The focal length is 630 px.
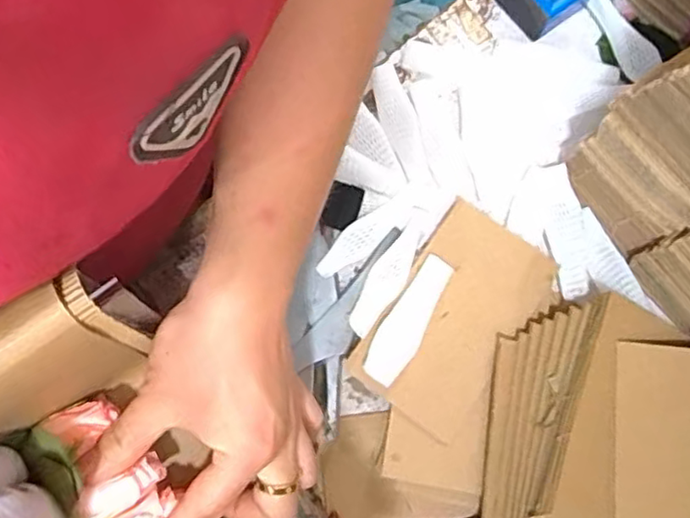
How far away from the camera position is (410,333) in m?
0.382

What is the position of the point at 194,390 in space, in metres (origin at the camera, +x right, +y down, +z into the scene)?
(-0.066, 0.057, 0.274)

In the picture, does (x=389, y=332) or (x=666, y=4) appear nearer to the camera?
(x=389, y=332)

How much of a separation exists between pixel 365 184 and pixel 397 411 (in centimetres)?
15.0

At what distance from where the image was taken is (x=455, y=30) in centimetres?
46.8

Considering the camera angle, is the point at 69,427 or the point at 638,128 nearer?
the point at 69,427

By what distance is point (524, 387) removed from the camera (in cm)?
38.0

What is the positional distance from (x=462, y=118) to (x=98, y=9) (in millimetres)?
356

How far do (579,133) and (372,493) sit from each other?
286 mm

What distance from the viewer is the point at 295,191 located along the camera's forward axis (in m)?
0.271

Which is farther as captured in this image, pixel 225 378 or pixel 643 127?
pixel 643 127

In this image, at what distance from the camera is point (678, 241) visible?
0.368 meters

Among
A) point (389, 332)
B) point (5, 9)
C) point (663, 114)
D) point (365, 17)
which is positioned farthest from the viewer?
point (389, 332)

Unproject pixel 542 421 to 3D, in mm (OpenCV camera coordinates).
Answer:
(116, 96, 370)

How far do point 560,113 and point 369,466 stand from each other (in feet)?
0.918

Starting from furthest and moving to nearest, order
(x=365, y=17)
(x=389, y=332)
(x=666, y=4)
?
(x=666, y=4) > (x=389, y=332) > (x=365, y=17)

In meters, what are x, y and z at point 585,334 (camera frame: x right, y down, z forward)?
(0.148, 0.046, 0.386)

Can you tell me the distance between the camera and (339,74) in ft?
0.869

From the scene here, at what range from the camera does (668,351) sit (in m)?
0.383

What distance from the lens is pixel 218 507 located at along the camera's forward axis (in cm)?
27.2

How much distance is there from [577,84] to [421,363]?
0.235 meters

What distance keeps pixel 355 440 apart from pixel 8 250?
28.3 centimetres

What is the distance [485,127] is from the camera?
450 mm
